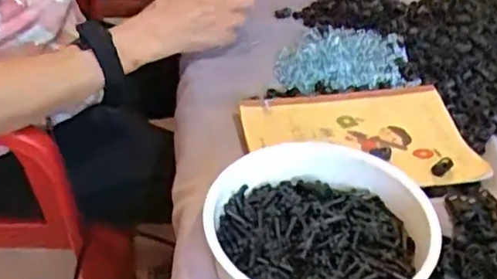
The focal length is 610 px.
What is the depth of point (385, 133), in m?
0.57
